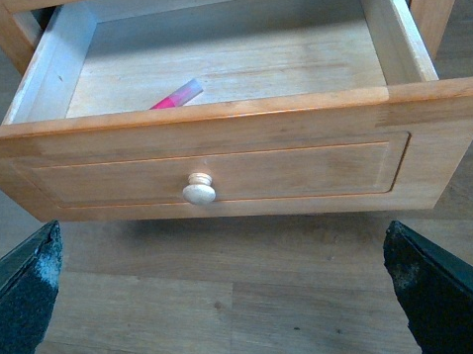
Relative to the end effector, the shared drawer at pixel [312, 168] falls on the right.
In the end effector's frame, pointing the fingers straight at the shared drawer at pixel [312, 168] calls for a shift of 8.4cm to the right and 8.9cm down.
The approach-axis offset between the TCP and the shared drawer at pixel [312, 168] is 16.1cm.
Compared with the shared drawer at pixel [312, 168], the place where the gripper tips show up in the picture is lower.
